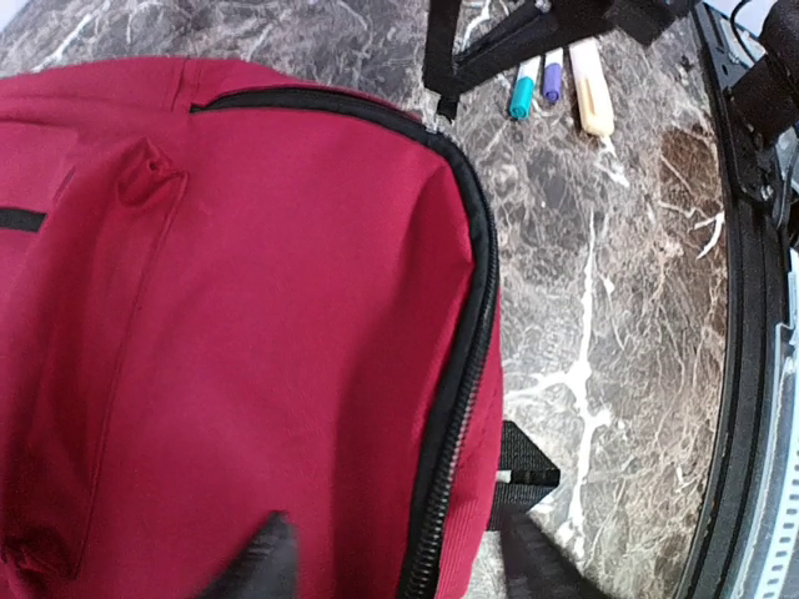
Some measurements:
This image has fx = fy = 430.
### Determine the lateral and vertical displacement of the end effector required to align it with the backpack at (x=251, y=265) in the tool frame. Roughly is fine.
left by 6 centimeters; up by 3 centimeters

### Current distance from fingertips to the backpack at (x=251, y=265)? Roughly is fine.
roughly 12 centimeters

